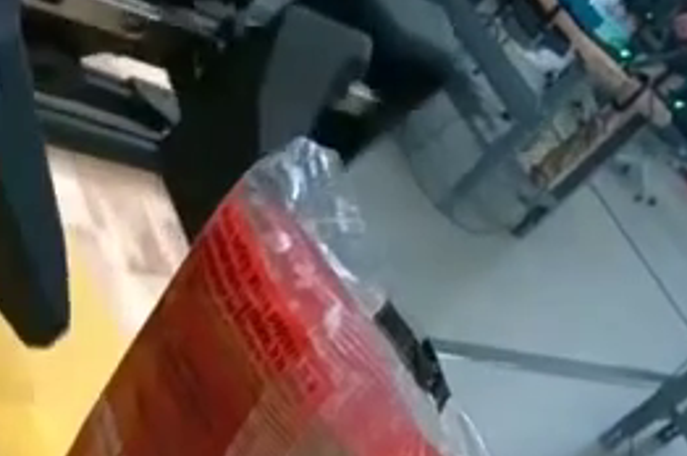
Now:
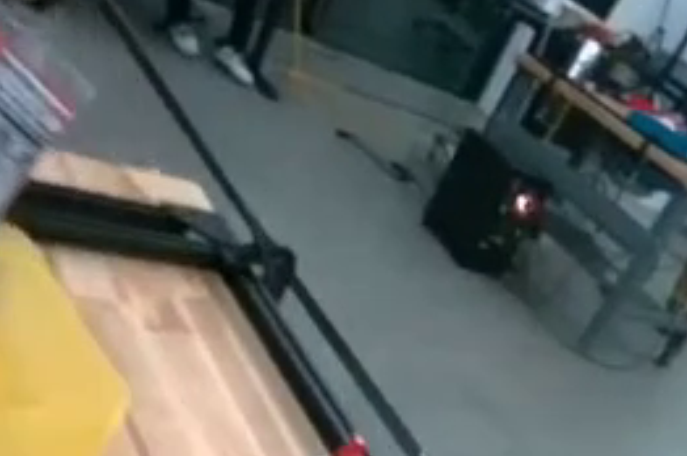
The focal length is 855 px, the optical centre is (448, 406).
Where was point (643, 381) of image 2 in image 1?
[496, 250]
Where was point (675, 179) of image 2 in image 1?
[577, 52]
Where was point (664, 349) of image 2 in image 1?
[522, 220]
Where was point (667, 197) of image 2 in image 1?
[556, 61]
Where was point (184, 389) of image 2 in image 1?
hidden
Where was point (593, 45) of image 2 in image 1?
out of view
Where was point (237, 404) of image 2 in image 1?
hidden
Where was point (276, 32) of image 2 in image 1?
out of view
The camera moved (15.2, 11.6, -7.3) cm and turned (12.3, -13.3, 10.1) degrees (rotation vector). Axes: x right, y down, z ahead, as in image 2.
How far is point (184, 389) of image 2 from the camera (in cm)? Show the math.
In image 1: hidden, so can't triangulate
Estimated depth: about 58.9 cm
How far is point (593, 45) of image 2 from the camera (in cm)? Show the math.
In image 1: out of view, so can't triangulate
Estimated depth: about 379.7 cm
